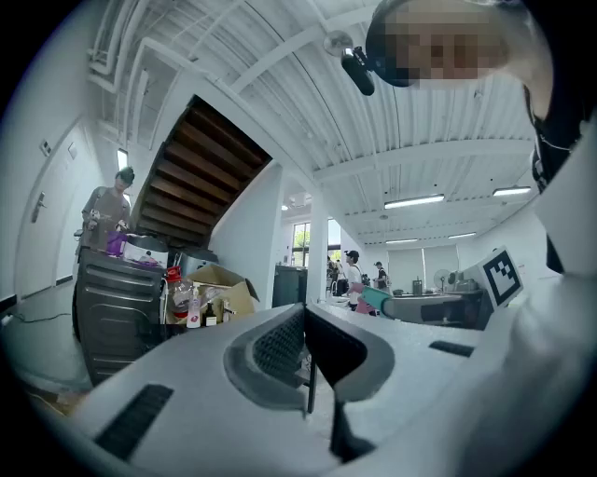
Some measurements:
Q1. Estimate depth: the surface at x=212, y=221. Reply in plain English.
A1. Looking through the camera, the surface at x=212, y=221 is about 2.23 m away.

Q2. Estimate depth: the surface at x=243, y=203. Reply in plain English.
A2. Looking through the camera, the surface at x=243, y=203 is about 2.15 m away.

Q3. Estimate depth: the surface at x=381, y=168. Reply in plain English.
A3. Looking through the camera, the surface at x=381, y=168 is about 1.70 m away.

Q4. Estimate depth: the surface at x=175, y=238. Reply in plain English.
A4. Looking through the camera, the surface at x=175, y=238 is about 2.03 m away.

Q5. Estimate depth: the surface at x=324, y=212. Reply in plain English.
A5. Looking through the camera, the surface at x=324, y=212 is about 2.35 m away.

